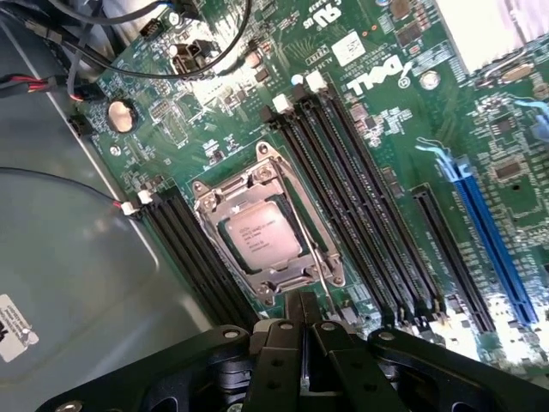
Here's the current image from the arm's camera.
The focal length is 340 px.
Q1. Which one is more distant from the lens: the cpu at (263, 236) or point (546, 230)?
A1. The cpu at (263, 236).

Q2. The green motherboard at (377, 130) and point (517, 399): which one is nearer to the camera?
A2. Point (517, 399).

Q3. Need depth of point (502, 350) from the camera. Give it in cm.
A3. About 19.6 centimeters.

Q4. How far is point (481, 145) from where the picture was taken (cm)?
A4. About 16.2 centimeters.

